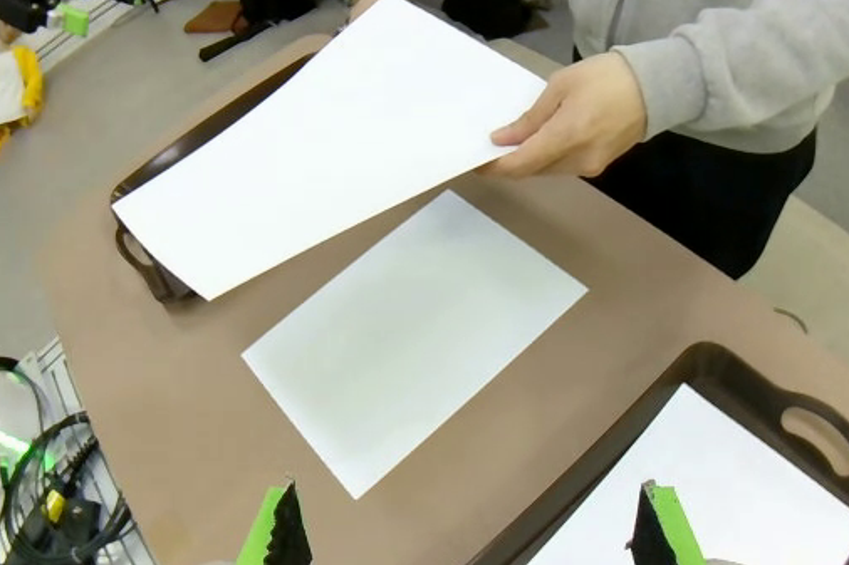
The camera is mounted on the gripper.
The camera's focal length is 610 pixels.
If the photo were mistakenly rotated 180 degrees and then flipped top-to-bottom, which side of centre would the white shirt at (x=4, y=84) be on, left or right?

right

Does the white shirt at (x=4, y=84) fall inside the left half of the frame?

yes

